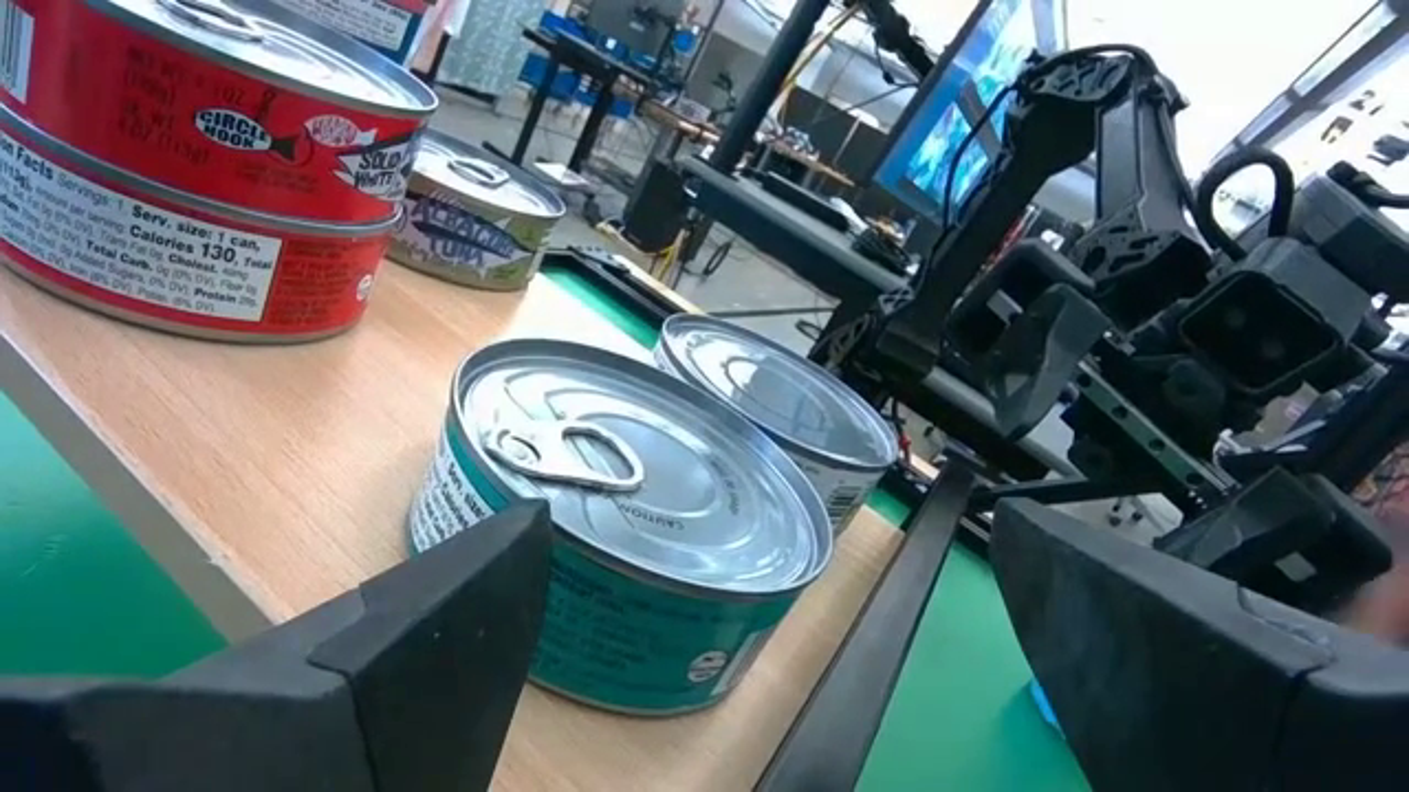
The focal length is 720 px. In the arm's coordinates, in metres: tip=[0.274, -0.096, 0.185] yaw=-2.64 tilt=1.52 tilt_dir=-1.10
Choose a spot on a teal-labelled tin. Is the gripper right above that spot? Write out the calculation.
Teal-labelled tin: at (617, 518)
Going straight down, the gripper lands at: (691, 639)
Gap right in the picture ~ -0.019 m
Gap up in the picture ~ 0.016 m
Picture right, in the arm's axes = (cos(yaw), sin(yaw)) = (cos(-2.64), sin(-2.64)) = (-0.877, -0.481)
Picture up, in the arm's axes = (-sin(yaw), cos(yaw)) = (0.481, -0.877)
Move = gap right * picture right + gap up * picture up = -0.019 * (-0.877, -0.481) + 0.016 * (0.481, -0.877) = (0.024, -0.005) m
Target = tip + move = (0.274, -0.096) + (0.024, -0.005) = (0.298, -0.101) m
Length of the move = sqrt(0.024**2 + (-0.005)**2) = 0.025 m
Lined up (within 0.02 m)? 0.025 >= 0.02, so no
